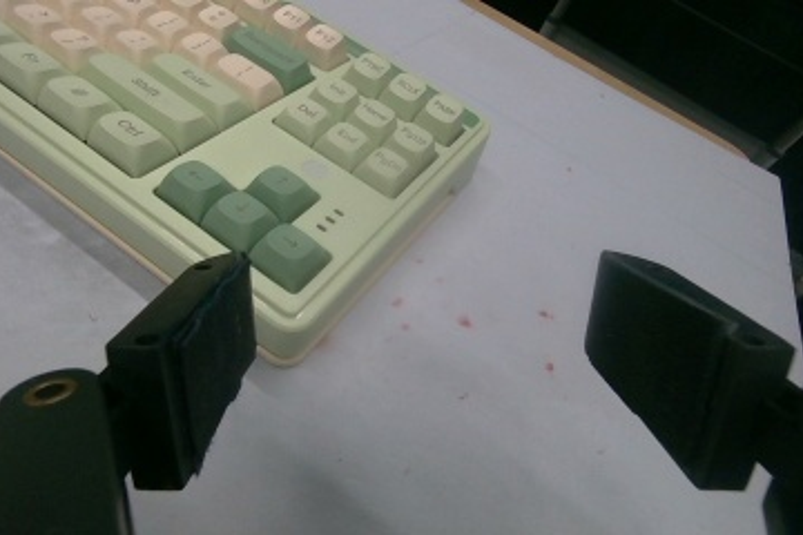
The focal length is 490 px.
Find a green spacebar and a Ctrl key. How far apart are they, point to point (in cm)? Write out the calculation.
Green spacebar: at (146, 96), depth ≈ 16.7 cm
Ctrl key: at (126, 139), depth ≈ 15.4 cm
Difference across the image ≈ 1.8 cm
Depth difference = 16.7 − 15.4 = 1.3 cm
Total distance = √(difference across the image² + depth difference²) = √(1.8² + 1.3²) = 2.2 cm
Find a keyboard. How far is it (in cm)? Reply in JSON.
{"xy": [221, 128], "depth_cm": 17.8}
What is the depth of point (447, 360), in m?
0.17
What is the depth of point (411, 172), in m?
0.19
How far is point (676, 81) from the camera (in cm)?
143.1
